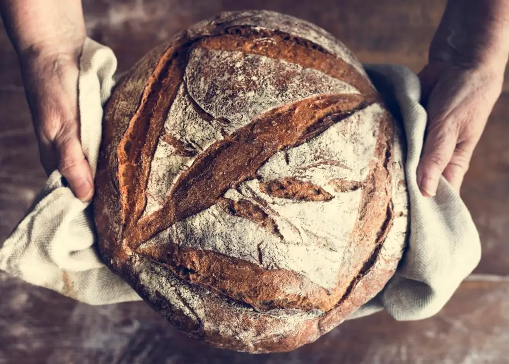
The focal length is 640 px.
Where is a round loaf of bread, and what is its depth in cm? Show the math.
Position in the image: (251, 184)
Edges: (218, 16), (284, 348)
Span in the image = √((284 - 218)² + (348 - 16)²) = 338 px
Actual span ≈ 28.5 cm
Depth = focal length × actual span / span in the image = 640 × 28.5 / 338 = 54.0 cm
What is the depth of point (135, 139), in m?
0.550
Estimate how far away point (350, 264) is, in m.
0.544
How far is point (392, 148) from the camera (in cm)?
57.0
